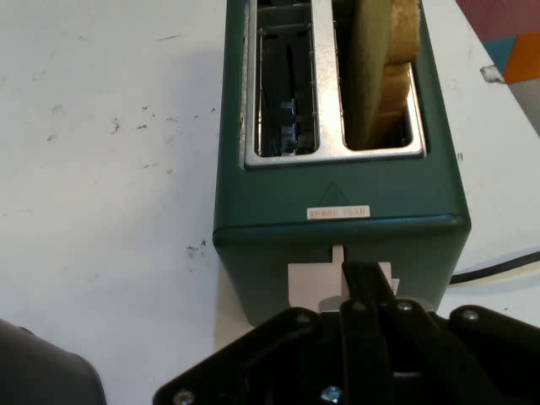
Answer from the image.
How far apart, point to point, are pixel (182,172) and pixel (521,130) in millimeters? No need to be exact.
306

Which is farther from the spot the photo was taken from, pixel (520,167) or pixel (457,29)?
pixel (457,29)

Work out how much farther pixel (13,255) lies from the camera than pixel (338,187) does. I need it in millimeters. No need to be exact.
200

Is pixel (521,130) out past 200 millimetres from the camera? Reply YES or NO.
YES

